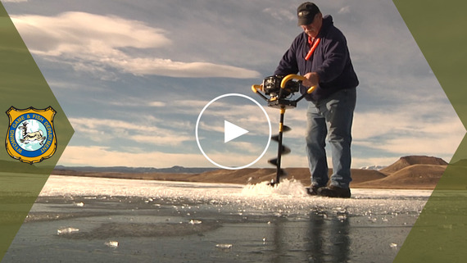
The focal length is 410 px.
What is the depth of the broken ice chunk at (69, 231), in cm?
164.7
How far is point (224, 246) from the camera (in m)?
1.370
